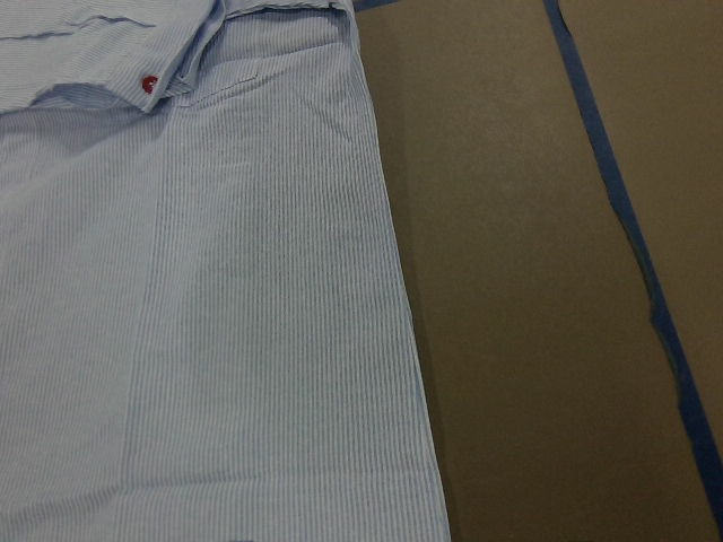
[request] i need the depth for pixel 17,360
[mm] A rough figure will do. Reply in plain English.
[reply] Somewhere near 305 mm.
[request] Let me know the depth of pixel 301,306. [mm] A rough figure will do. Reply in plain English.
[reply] 284 mm from the camera.
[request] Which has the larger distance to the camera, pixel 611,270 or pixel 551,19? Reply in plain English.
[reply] Pixel 551,19 sits farther back.
